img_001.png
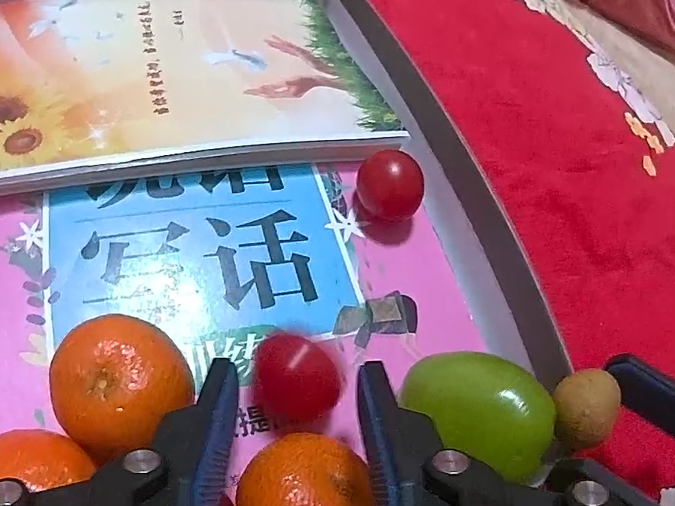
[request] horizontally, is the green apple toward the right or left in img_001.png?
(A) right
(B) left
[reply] A
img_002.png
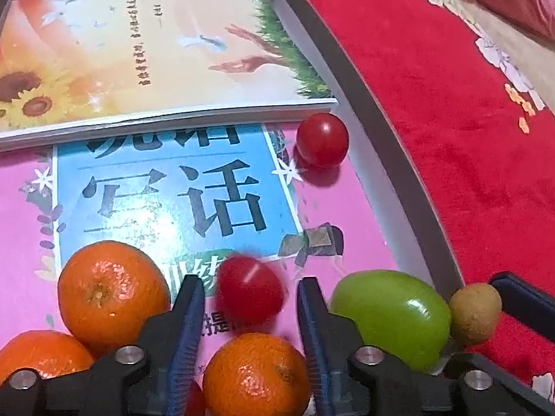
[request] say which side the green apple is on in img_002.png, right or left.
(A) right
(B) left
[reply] A
